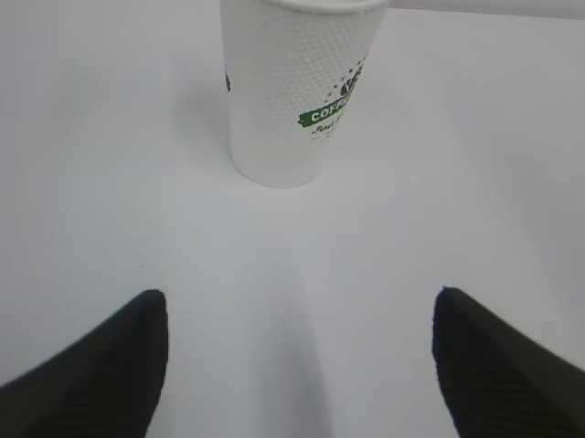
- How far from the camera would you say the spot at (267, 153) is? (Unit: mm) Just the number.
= 241
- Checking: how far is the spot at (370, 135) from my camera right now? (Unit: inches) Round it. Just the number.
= 12
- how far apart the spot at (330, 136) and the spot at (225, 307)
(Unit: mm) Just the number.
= 109
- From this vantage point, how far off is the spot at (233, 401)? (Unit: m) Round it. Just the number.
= 0.18
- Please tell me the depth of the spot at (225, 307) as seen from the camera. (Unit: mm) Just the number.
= 207
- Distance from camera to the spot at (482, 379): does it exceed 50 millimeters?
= yes
